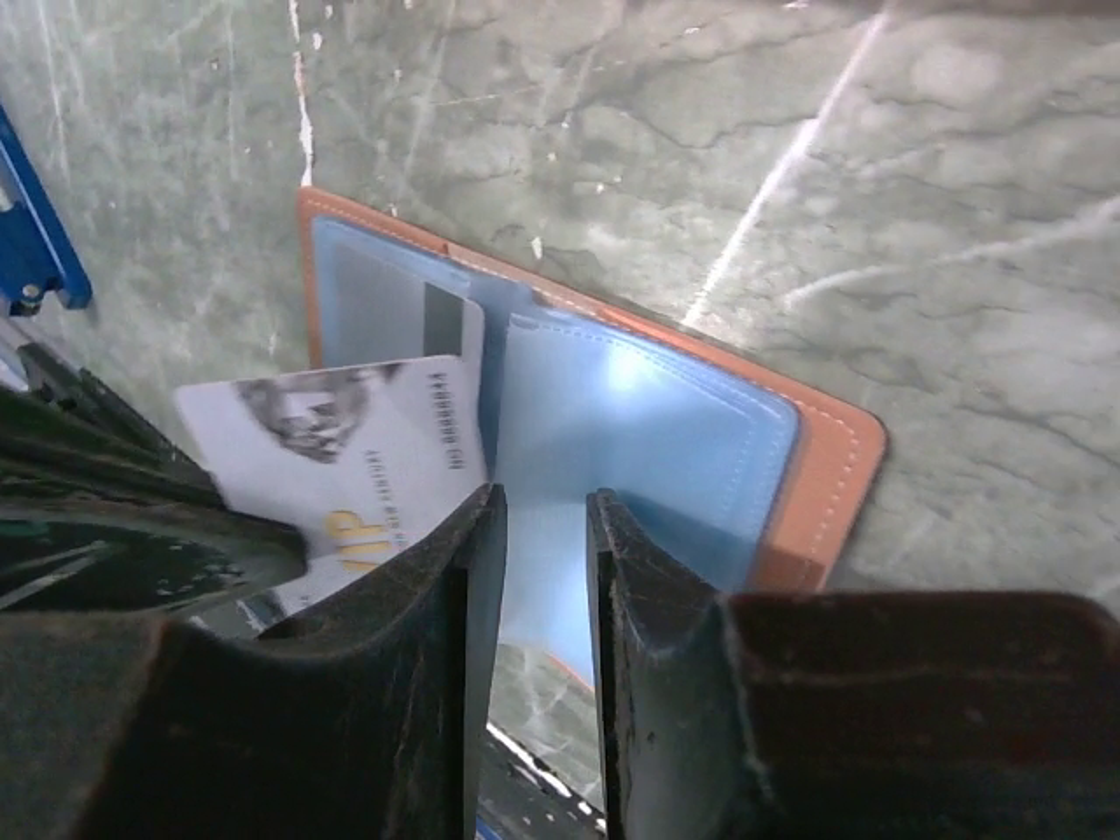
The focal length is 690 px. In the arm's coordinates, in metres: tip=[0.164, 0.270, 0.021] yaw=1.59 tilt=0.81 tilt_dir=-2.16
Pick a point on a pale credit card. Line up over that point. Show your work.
Pale credit card: pixel (359, 455)
Spot straight below the gripper: (577, 481)
Gap right in the image ≈ -0.028 m
Gap up in the image ≈ 0.012 m
Image right, in the arm's axes = (cos(yaw), sin(yaw)) = (cos(1.59), sin(1.59)) = (-0.019, 1.000)
Image up, in the arm's axes = (-sin(yaw), cos(yaw)) = (-1.000, -0.019)
Move = gap right * image right + gap up * image up = -0.028 * (-0.019, 1.000) + 0.012 * (-1.000, -0.019) = (-0.011, -0.028) m
Target = tip + move = (0.164, 0.270) + (-0.011, -0.028) = (0.153, 0.242) m
Length of the move = sqrt((-0.011)^2 + (-0.028)^2) = 0.030 m
Lined up to begin with (within 0.02 m)? 0.030 >= 0.02, so no
